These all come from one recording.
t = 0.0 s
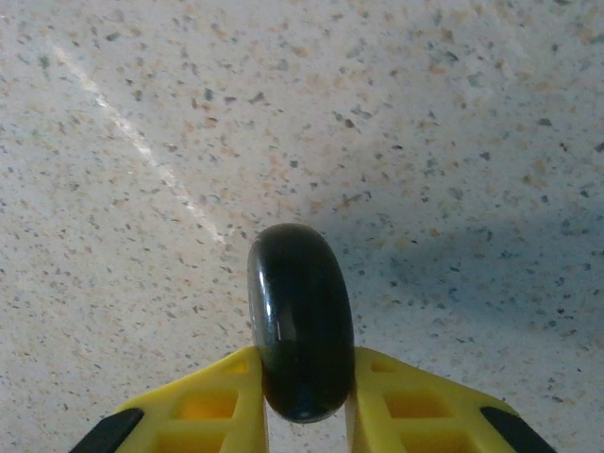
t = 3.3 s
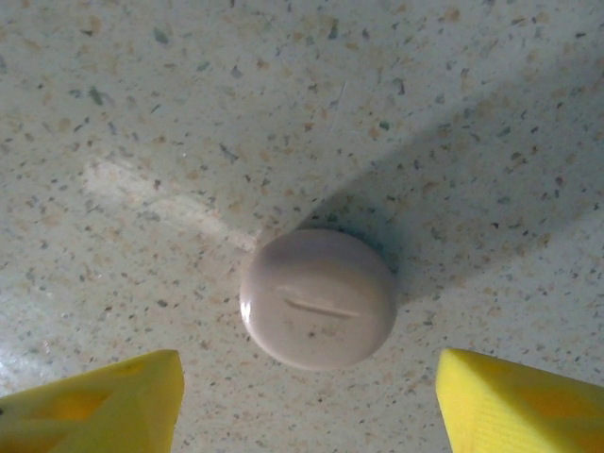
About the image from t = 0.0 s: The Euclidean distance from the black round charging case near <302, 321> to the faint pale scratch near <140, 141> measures 9 centimeters.
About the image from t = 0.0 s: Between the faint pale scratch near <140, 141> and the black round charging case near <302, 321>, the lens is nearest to the black round charging case.
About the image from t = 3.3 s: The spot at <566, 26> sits 9 centimeters from the camera.
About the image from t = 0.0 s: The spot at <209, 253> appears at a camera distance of 13 centimeters.
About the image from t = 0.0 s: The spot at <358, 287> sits 12 centimeters from the camera.
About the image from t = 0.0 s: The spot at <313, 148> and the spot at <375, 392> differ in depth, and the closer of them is the spot at <375, 392>.
